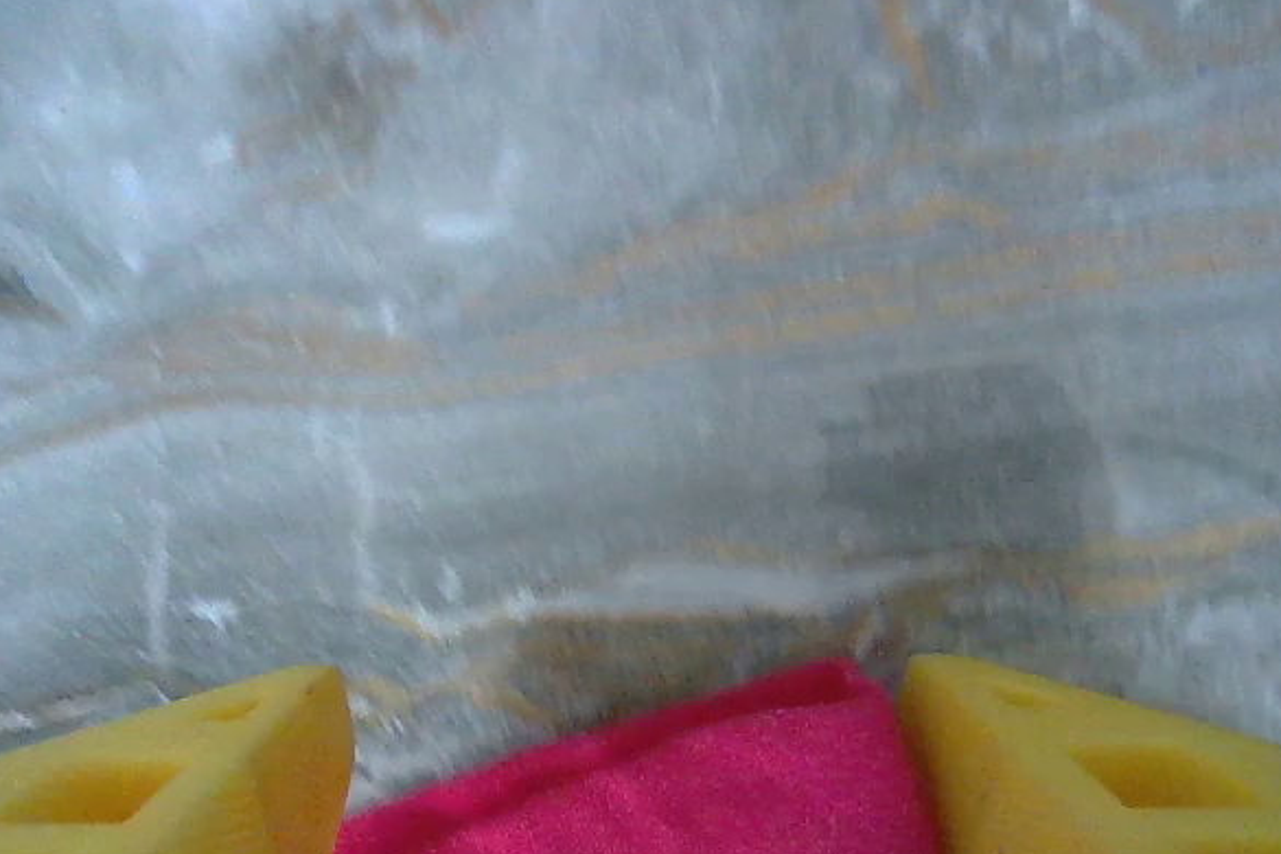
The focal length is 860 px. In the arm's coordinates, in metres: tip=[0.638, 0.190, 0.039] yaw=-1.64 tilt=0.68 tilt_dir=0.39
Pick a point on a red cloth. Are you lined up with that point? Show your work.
Red cloth: pixel (771, 791)
Spot straight below the gripper: (661, 678)
Offset right in the picture ≈ 0.015 m
Offset up in the picture ≈ -0.010 m
Picture right, in the arm's axes = (cos(yaw), sin(yaw)) = (cos(-1.64), sin(-1.64)) = (-0.069, -0.998)
Picture up, in the arm's axes = (-sin(yaw), cos(yaw)) = (0.998, -0.069)
Move = offset right × picture right + offset up × picture up = 0.015 × (-0.069, -0.998) + (-0.010) × (0.998, -0.069) = (-0.011, -0.014) m
Target = tip + move = (0.638, 0.190) + (-0.011, -0.014) = (0.627, 0.176) m
Distance to move = √((-0.011)² + (-0.014)²) = 0.018 m
Lined up (within 0.02 m)? 0.018 < 0.02, so yes
